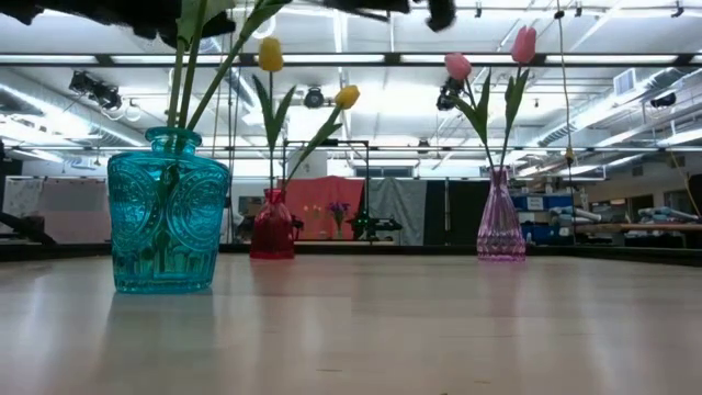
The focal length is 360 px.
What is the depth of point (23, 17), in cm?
36.7
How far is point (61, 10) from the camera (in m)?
0.369
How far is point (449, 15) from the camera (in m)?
0.355
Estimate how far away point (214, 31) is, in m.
0.406
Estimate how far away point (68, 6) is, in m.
0.359
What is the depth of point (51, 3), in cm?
36.0
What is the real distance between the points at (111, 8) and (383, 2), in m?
0.232
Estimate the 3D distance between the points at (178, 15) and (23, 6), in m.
0.164
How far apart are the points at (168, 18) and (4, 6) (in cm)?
15.6
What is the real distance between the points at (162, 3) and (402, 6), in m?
0.233
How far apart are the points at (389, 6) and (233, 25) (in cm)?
19.0
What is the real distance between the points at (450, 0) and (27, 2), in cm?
42.6
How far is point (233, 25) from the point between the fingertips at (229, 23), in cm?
1.8
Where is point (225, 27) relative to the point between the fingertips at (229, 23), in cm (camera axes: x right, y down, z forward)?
-1.1, -0.3, 1.7
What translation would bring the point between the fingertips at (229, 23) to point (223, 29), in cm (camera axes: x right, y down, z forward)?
-1.3, -0.2, 1.7
